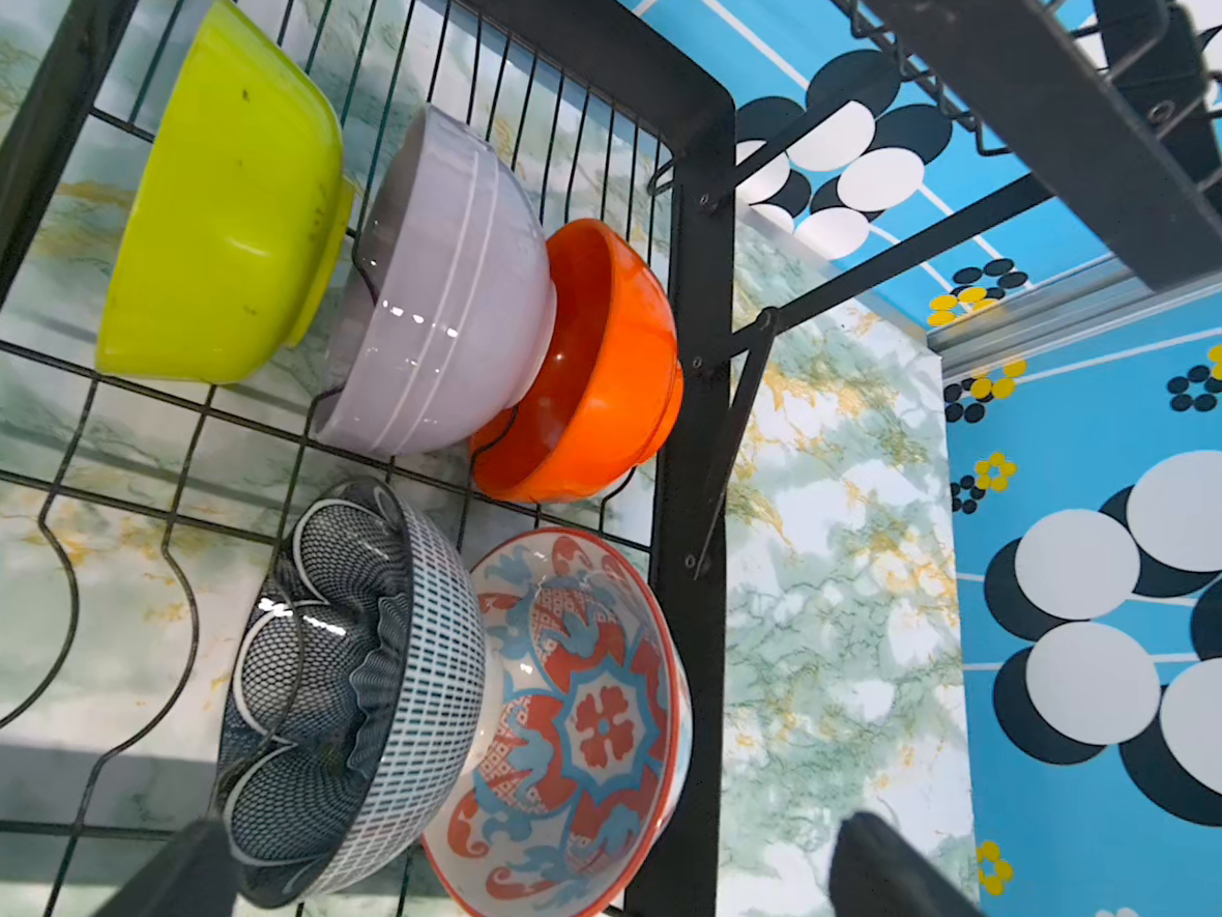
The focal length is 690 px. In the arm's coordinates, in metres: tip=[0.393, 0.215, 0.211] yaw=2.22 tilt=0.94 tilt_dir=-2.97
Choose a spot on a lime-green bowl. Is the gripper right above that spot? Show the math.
Lime-green bowl: at (242, 198)
Going straight down, the gripper lands at: (242, 775)
Offset right in the image ≈ -0.038 m
Offset up in the image ≈ 0.139 m
Image right, in the arm's axes = (cos(yaw), sin(yaw)) = (cos(2.22), sin(2.22)) = (-0.605, 0.797)
Image up, in the arm's axes = (-sin(yaw), cos(yaw)) = (-0.797, -0.605)
Move = offset right × image right + offset up × image up = -0.038 × (-0.605, 0.797) + 0.139 × (-0.797, -0.605) = (-0.088, -0.114) m
Target = tip + move = (0.393, 0.215) + (-0.088, -0.114) = (0.305, 0.101) m
Distance to move = √((-0.088)² + (-0.114)²) = 0.144 m
Lined up (within 0.02 m)? 0.144 ≥ 0.02, so no
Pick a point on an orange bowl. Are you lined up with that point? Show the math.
Orange bowl: at (588, 427)
Going straight down, the gripper lands at: (242, 775)
Offset right in the image ≈ 0.084 m
Offset up in the image ≈ 0.107 m
Image right, in the arm's axes = (cos(yaw), sin(yaw)) = (cos(2.22), sin(2.22)) = (-0.605, 0.797)
Image up, in the arm's axes = (-sin(yaw), cos(yaw)) = (-0.797, -0.605)
Move = offset right × image right + offset up × image up = 0.084 × (-0.605, 0.797) + 0.107 × (-0.797, -0.605) = (-0.136, 0.002) m
Target = tip + move = (0.393, 0.215) + (-0.136, 0.002) = (0.257, 0.217) m
Distance to move = √((-0.136)² + 0.002²) = 0.136 m
Lined up (within 0.02 m)? 0.136 ≥ 0.02, so no
